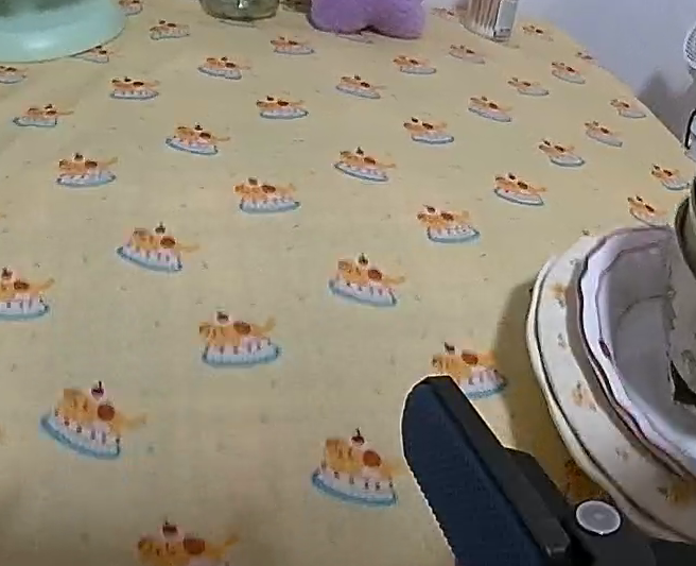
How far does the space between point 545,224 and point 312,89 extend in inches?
8.50

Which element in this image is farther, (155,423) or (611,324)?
(611,324)

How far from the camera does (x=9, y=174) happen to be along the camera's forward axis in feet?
1.181

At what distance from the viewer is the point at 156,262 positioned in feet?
1.094

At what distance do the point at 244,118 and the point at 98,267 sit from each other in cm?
18.5

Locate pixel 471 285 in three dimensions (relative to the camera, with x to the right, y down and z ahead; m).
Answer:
(0.071, 0.002, 0.369)

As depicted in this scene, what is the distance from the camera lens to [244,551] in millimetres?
233

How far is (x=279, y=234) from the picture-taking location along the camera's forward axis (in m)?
0.371

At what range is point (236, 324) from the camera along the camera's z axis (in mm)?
314

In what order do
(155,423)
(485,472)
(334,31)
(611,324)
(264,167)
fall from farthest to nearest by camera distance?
(334,31) → (264,167) → (611,324) → (155,423) → (485,472)

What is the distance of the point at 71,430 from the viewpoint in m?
0.250

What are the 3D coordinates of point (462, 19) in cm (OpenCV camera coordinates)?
(14.4, -29.3, 70.5)

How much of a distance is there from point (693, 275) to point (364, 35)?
454 millimetres

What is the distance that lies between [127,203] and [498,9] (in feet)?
1.581

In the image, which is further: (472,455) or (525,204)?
(525,204)

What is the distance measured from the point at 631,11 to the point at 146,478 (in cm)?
87.2

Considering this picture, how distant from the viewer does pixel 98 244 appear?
13.18 inches

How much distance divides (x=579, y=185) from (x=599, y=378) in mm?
245

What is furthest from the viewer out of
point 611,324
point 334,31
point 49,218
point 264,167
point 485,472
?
point 334,31

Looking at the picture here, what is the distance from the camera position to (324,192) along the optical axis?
1.341 feet

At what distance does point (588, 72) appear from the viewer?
0.651 metres

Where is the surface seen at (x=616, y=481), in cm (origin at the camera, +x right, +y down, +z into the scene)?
(11.2, 8.0, 24.0)
